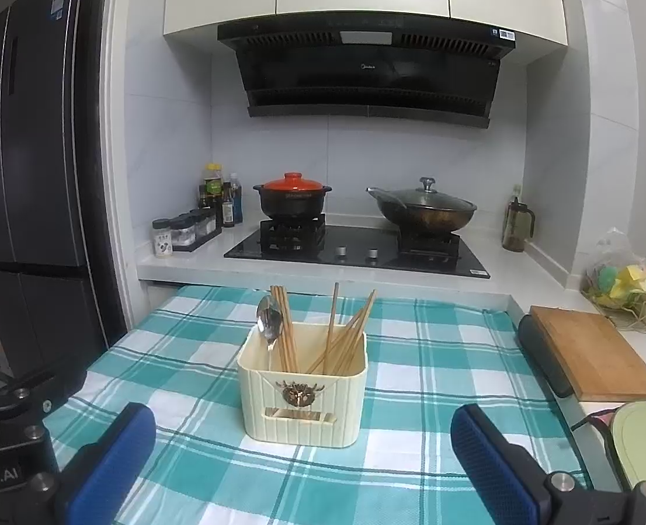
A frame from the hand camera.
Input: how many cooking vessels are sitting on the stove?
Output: there are two on the stove.
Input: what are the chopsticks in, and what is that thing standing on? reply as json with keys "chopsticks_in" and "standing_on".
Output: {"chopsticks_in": "cream utensil holder", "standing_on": "teal and white checked cloth"}
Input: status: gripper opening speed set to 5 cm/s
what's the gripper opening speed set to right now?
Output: 5 cm/s
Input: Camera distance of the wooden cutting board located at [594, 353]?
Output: 20.1 inches
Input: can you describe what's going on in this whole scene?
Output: it's a kitchen with a black range hood above a two-burner stove holding a pot and a lidded pan, with spice jars and bottles off to the left. in front there's a teal and white checked cloth with a cream holder full of chopsticks and spoons on it. a wooden cutting board sits on the right, and the gripper's fingers with blue pads show at the bottom.
